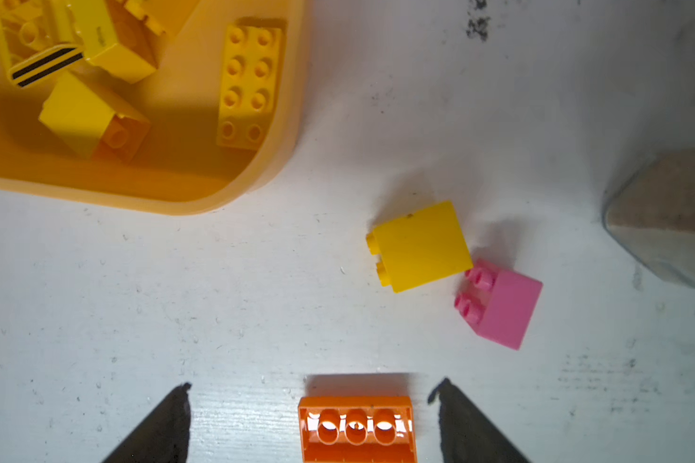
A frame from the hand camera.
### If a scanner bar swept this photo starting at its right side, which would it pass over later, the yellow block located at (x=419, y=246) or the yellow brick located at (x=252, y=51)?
the yellow brick

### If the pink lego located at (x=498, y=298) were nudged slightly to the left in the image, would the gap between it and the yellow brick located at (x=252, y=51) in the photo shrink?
yes

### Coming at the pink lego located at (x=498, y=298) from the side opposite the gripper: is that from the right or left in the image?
right

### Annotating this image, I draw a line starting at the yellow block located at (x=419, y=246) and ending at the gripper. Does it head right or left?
left

